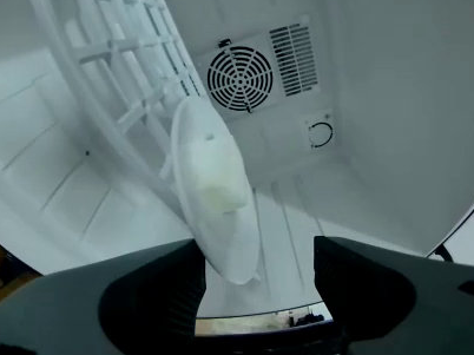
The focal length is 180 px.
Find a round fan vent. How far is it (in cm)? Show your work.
Location: (241, 74)
Edge pixels: (209, 68), (272, 89)
Apparent size = √((272 - 209)² + (89 - 68)²) = 66 px
Actual size ≈ 9.2 cm
Depth = focal length × actual size / apparent size = 180 × 9.2 / 66 = 25.1 cm
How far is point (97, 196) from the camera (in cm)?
22.7
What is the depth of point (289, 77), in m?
0.243
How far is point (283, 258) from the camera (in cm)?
22.4
